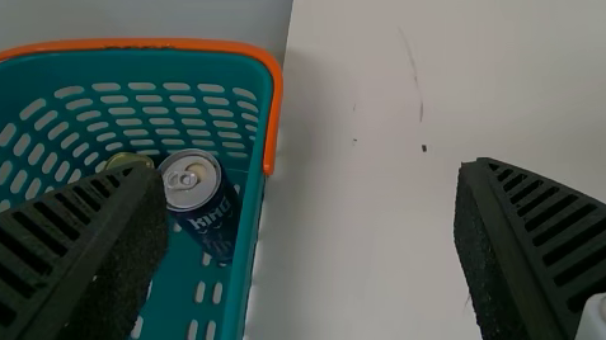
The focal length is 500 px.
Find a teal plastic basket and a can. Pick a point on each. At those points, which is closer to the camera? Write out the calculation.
Teal plastic basket: pixel (37, 121), depth ≈ 45.2 cm
Can: pixel (201, 197), depth ≈ 38.5 cm
Compare the depths: 38.5 < 45.2
Closer: can
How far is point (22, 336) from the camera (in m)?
0.07
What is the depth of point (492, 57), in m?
0.45
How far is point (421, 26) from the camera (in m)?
0.47
